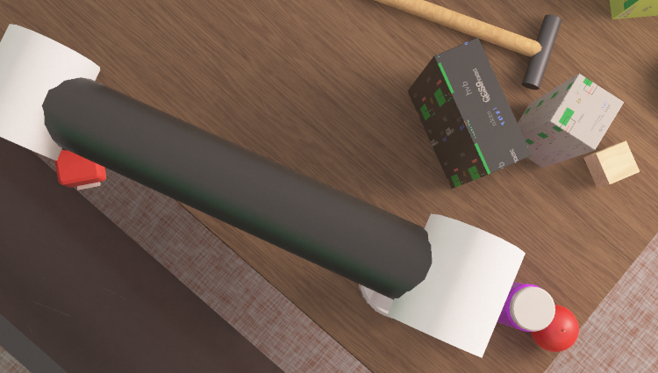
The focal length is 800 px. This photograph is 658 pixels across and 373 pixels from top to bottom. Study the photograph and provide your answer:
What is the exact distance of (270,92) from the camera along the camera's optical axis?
1185mm

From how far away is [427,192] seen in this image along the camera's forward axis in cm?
118.5

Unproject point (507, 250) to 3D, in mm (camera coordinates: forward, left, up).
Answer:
(669, -150, -54)

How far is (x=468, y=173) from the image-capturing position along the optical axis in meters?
1.05

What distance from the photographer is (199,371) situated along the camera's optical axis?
3.646 feet

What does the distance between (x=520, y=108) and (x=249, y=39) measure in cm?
41.9

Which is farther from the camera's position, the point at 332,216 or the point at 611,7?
the point at 611,7

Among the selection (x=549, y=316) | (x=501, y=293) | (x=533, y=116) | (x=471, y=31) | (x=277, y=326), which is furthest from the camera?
(x=277, y=326)

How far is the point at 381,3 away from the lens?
3.955 ft

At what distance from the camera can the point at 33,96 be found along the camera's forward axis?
707 millimetres

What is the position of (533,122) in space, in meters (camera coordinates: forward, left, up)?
(1.085, -0.278, 0.087)

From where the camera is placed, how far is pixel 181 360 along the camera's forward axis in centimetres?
108.5

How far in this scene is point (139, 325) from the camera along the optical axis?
1080 mm

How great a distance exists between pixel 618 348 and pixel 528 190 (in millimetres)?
836

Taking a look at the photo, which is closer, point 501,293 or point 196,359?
point 501,293

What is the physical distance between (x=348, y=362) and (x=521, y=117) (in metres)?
0.83

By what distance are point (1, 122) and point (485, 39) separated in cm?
73.7
